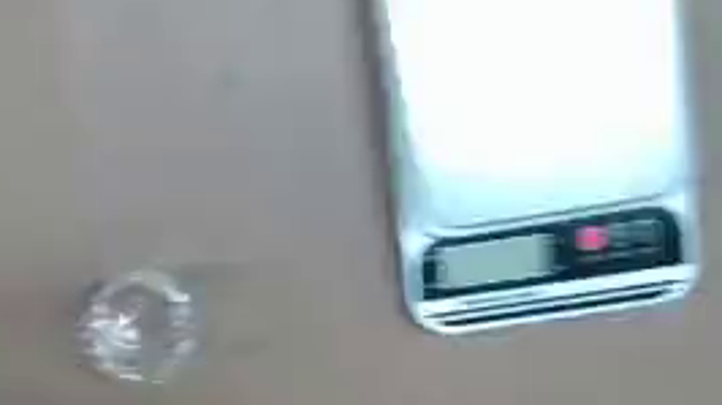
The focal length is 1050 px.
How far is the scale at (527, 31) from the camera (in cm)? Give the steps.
Physical size ≈ 14.8 cm
Edge pixels: (389, 133), (689, 99)
Size in the image = √((689 − 389)² + (133 − 99)²) = 302 px
Depth = focal length × physical size ÷ size in the image = 1050 × 14.8 ÷ 302 = 51.5 cm
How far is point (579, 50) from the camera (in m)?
0.511
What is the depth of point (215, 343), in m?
0.558
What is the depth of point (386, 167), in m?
0.547
